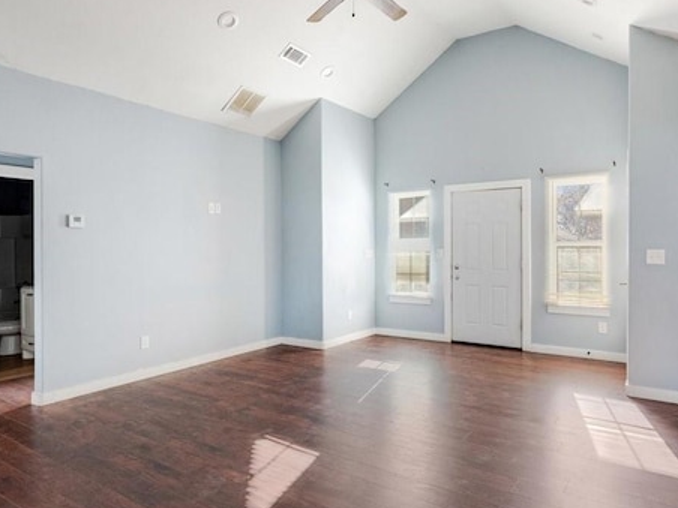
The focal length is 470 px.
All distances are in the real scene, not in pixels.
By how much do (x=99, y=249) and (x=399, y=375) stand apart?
10.5 ft

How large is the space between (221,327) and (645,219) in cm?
460

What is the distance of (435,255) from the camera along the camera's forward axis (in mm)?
6635

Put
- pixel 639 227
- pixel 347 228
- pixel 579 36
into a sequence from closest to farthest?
pixel 639 227 → pixel 579 36 → pixel 347 228

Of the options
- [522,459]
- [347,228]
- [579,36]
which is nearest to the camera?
[522,459]

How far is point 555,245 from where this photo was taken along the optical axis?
5728 millimetres

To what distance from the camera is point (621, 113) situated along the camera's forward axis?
206 inches

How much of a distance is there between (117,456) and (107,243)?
2.24 m

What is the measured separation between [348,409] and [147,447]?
1517mm

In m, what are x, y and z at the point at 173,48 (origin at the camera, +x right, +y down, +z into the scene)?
(-1.57, -1.95, 4.51)

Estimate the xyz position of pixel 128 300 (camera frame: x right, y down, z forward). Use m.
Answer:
(-2.12, 0.47, 4.83)

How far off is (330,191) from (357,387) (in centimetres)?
275

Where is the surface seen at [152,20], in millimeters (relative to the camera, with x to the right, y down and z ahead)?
(-1620, -2035, 4140)

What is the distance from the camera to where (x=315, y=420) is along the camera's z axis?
3.67m

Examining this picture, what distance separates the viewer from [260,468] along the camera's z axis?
2893 mm

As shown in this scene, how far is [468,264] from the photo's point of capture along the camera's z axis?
6.36 metres

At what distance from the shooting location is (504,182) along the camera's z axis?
6.05 meters

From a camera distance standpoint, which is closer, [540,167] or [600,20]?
[600,20]

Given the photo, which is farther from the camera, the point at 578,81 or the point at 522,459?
the point at 578,81

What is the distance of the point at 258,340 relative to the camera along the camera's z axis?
20.5 ft

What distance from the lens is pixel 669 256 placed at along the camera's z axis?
12.7 ft

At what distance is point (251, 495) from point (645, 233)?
12.1ft
